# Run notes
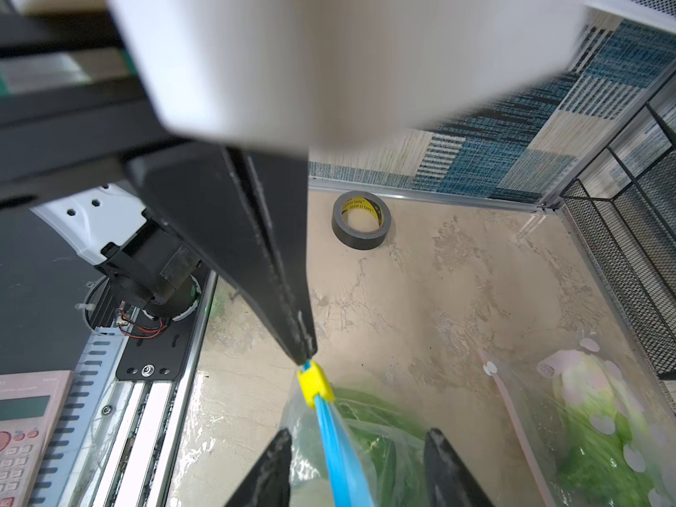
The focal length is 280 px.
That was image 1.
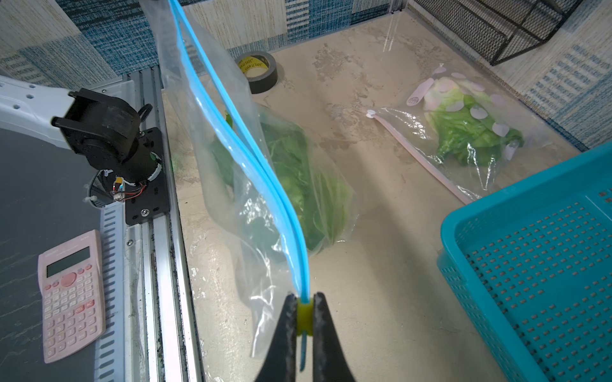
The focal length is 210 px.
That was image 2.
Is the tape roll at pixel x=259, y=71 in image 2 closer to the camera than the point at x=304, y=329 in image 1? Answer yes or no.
No

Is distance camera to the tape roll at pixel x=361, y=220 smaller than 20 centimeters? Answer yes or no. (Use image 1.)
No

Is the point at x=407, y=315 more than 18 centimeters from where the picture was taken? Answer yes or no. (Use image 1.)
Yes

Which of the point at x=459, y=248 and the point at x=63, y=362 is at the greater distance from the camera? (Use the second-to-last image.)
The point at x=459, y=248

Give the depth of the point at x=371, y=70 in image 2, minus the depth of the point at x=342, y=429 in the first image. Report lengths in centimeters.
42.5 centimeters

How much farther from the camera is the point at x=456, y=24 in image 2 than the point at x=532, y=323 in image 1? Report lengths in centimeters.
8.4 centimeters

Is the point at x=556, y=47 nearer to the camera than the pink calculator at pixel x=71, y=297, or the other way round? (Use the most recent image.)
The pink calculator at pixel x=71, y=297

